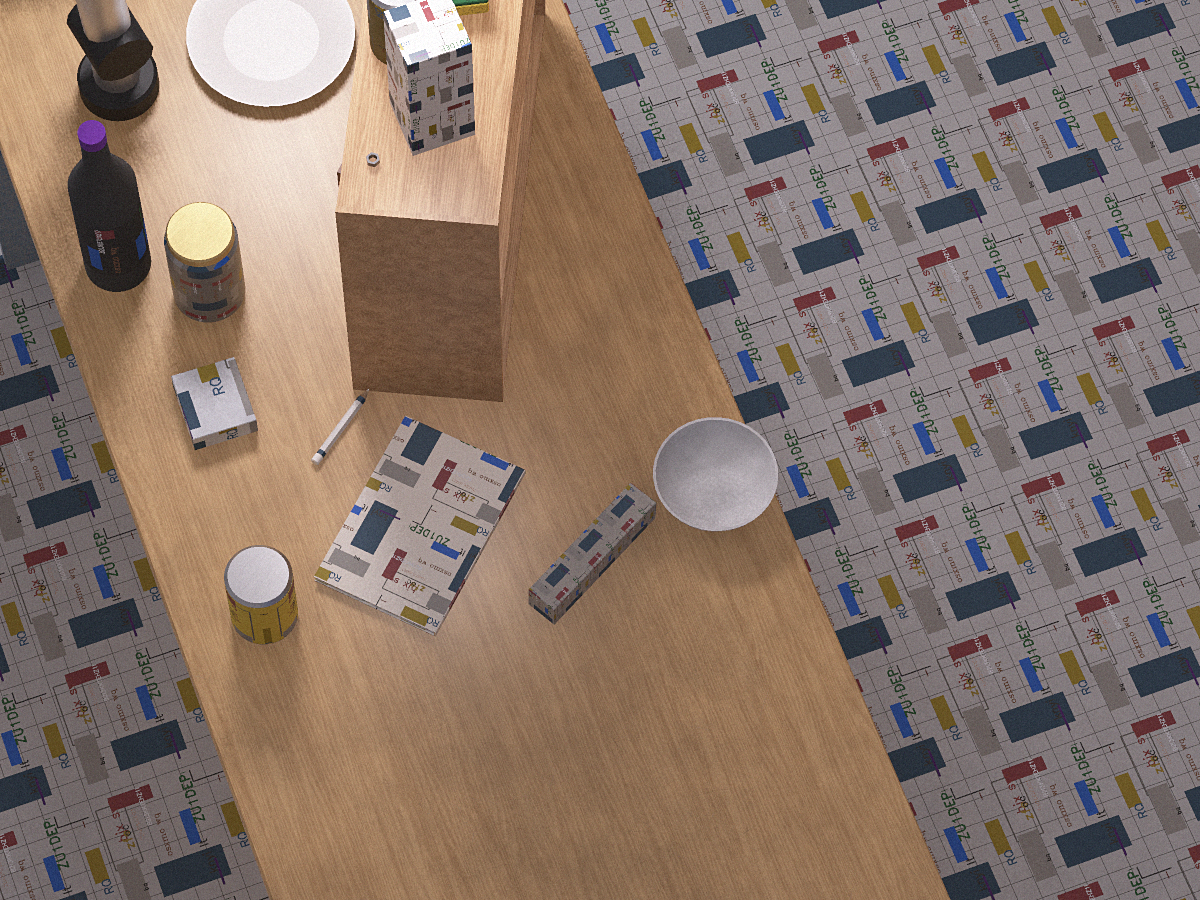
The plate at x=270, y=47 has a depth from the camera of 4.89 metres.
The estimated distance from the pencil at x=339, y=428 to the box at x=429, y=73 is 0.59 metres.
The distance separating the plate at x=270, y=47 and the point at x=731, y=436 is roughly 0.74 metres.
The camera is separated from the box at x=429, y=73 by 4.22 metres.
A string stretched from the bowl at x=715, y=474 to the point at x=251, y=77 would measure 0.74 metres.
